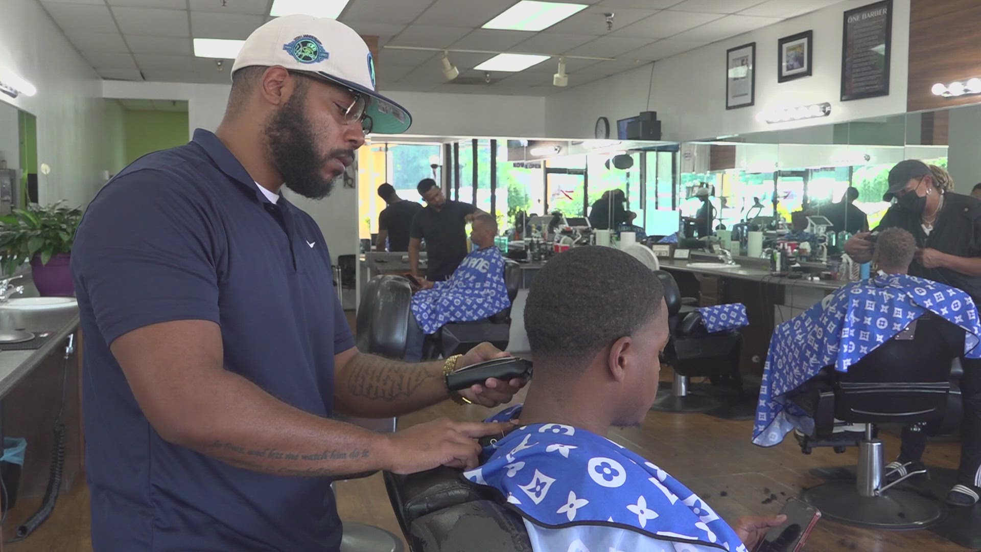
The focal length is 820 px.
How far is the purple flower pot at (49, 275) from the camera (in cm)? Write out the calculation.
Edges: (31, 275), (71, 275)
Actual span: about 17.5 cm
Span in pixels = 71 - 31 = 40 px
Depth = focal length * actual span / span in pixels = 820 * 17.5 / 40 = 358.8 cm
